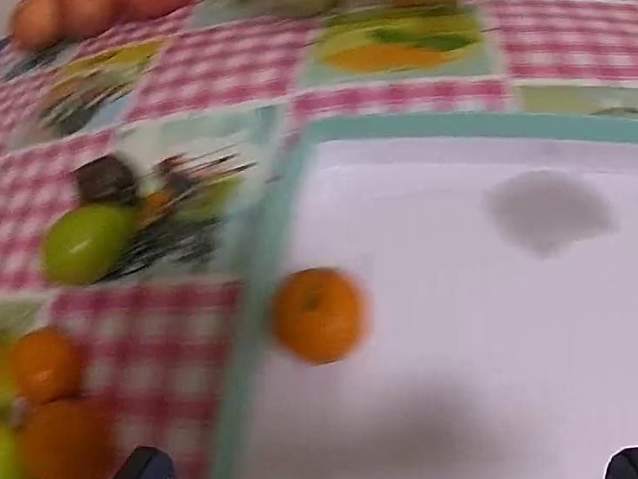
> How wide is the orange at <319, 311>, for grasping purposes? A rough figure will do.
Approx. 3 cm
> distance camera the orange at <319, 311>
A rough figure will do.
Approx. 19 cm
